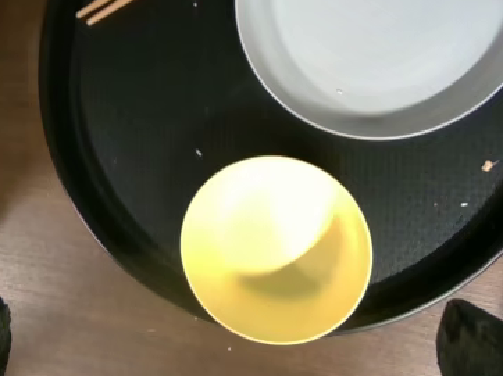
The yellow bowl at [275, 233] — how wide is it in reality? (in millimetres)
119 mm wide.
